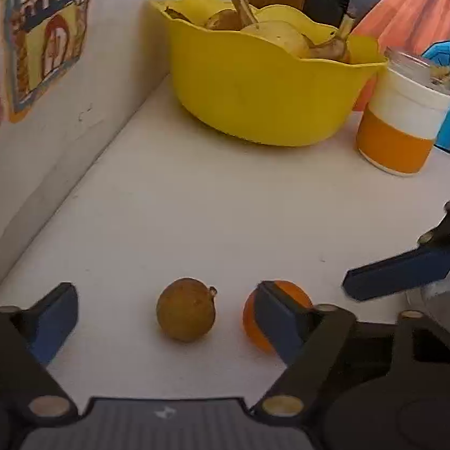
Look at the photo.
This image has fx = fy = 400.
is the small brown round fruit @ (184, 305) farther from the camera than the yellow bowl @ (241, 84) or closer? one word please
Closer.

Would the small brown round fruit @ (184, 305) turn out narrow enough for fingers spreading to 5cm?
Yes.

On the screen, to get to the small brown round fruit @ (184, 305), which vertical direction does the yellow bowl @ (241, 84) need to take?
Down.

